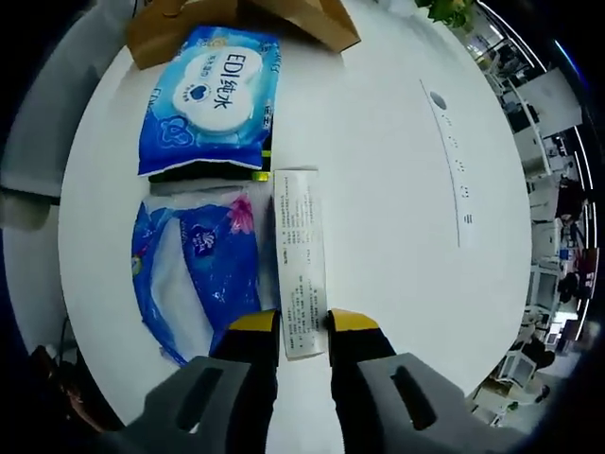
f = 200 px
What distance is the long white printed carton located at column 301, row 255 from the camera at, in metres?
0.111 m or so.
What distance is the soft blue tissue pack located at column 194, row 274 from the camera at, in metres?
0.098 m or so.
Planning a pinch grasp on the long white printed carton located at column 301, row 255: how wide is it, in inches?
roughly 1.0 in
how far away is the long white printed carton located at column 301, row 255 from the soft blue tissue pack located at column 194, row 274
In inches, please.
2.5 in or so.
